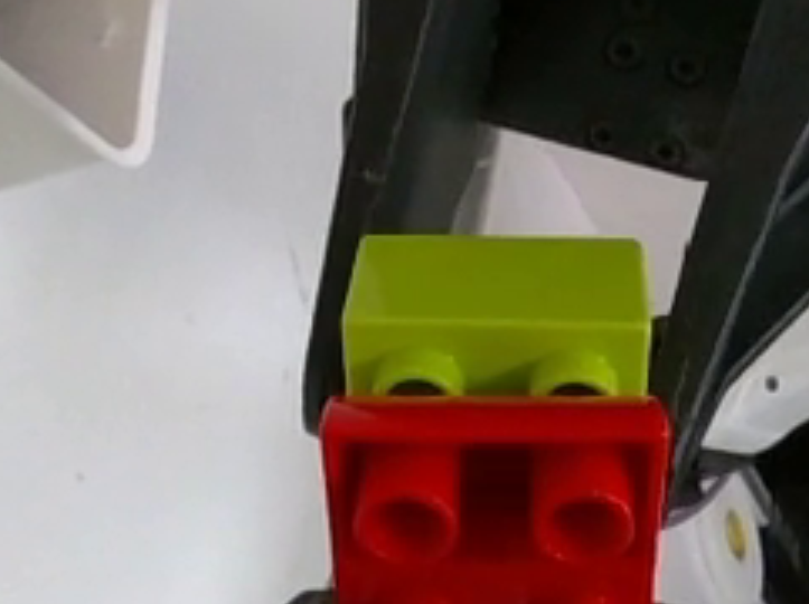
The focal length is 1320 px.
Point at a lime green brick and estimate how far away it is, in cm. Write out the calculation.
Location: (485, 317)
Endpoints: (344, 315), (649, 315)
Apparent size = 649 - 344 = 305 px
Physical size: about 3.1 cm
Depth = focal length * physical size / apparent size = 1320 * 3.1 / 305 = 13.4 cm
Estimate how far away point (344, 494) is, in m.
0.127
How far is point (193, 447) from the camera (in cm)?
51.7
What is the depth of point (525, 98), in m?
0.208
